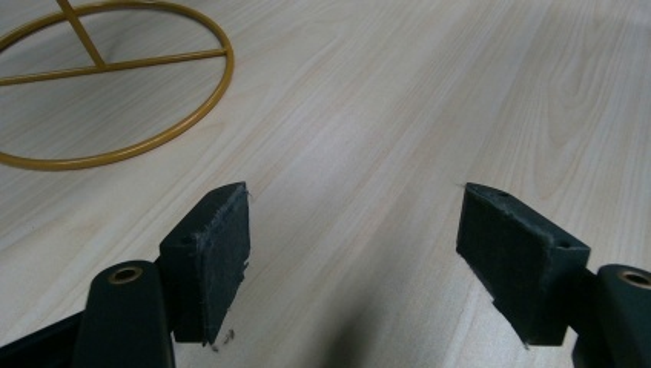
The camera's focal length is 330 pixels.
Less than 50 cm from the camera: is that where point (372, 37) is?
yes
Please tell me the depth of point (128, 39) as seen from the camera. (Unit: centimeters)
It's about 23.2 cm away.
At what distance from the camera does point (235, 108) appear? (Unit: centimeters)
Roughly 19.9 cm.
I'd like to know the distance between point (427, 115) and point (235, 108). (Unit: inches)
About 4.6 in.
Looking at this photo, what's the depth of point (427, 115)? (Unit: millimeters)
202 mm from the camera.
